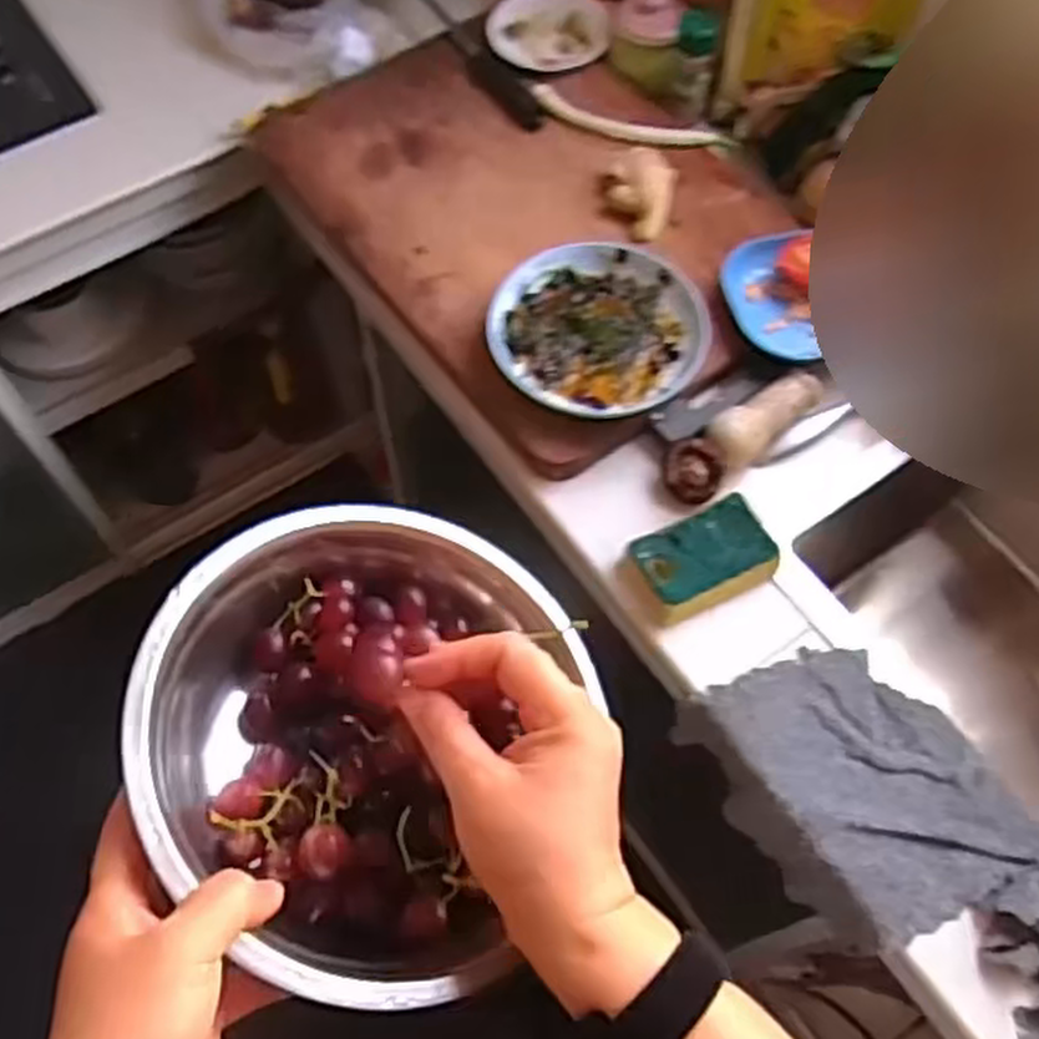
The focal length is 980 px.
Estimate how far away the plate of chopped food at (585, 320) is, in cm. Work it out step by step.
Edges: (484, 330), (712, 330)
Actual span ≈ 19.2 cm
Span in the image = 712 − 484 = 228 px
Distance from the camera = focal length × actual span / span in the image = 980 × 19.2 / 228 = 82.5 cm
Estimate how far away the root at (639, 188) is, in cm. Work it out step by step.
Edges: (640, 147), (640, 242)
Actual span ≈ 8.8 cm
Span in the image = 242 − 147 = 95 px
Distance from the camera = focal length × actual span / span in the image = 980 × 8.8 / 95 = 90.8 cm
